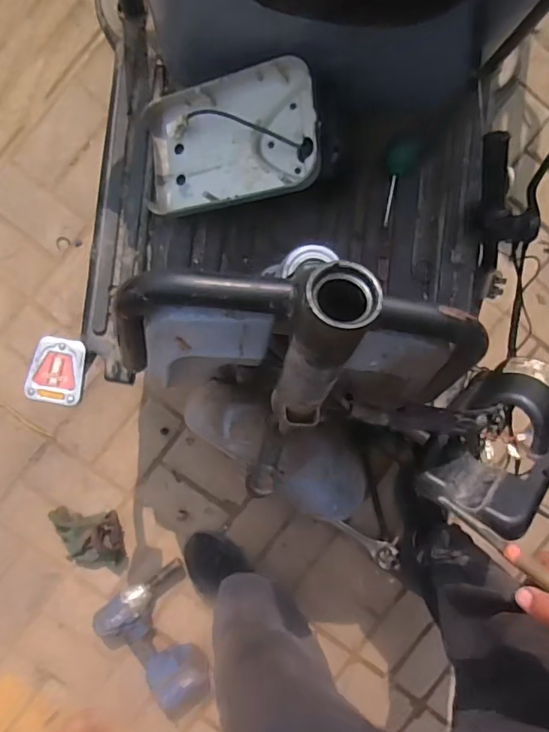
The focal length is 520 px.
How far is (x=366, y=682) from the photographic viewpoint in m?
1.11

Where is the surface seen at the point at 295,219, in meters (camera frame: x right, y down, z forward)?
(0.030, -0.215, 0.764)

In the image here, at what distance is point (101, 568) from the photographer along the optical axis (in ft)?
3.53

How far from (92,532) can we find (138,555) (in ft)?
0.36

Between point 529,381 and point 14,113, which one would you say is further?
point 14,113

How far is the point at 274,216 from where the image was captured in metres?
0.76

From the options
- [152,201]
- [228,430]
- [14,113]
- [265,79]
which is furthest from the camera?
[14,113]

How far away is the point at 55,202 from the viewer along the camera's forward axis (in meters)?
1.01

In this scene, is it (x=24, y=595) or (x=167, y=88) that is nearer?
(x=167, y=88)

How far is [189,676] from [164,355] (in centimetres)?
77.4

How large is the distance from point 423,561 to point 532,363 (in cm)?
44.8

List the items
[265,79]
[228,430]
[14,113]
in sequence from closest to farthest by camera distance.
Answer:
[265,79] < [228,430] < [14,113]

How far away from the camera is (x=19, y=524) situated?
41.69 inches

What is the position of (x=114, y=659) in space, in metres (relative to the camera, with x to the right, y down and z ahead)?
(-0.337, 0.619, 1.097)

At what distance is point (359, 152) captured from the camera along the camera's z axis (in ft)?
2.46

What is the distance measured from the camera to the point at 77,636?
1083mm

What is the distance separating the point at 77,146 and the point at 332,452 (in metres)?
0.76

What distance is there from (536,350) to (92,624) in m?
1.10

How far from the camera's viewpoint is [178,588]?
44.54 inches

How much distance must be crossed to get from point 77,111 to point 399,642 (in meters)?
1.28

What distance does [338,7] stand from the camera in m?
0.51

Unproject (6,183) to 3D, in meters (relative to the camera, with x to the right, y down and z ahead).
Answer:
(-0.519, -0.355, 1.008)
